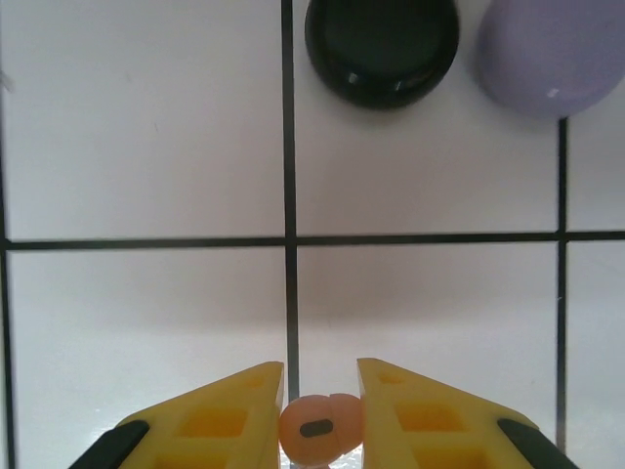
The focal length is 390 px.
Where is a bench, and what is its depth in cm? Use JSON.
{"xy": [146, 147], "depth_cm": 13.3}
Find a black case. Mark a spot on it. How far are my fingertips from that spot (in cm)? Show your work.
Where the fingertips would meet: pixel (320, 380), depth: about 9.3 cm
Black case: pixel (382, 49), depth: about 11.9 cm
Forward = object depth - fingertip depth = 11.9 - 9.3 = 2.6 cm
Right of the fingertips: about 2.0 cm
Down from the fingertips: about -9.3 cm
Straight-line distance = sqrt(forward^2 + right^2 + down^2) = sqrt(2.6^2 + 2.0^2 + (-9.3)^2) = 9.9 cm
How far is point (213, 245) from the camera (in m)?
0.135
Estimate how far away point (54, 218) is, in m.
0.132
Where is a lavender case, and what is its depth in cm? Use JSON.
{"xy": [552, 54], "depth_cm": 11.9}
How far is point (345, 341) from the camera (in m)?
0.139
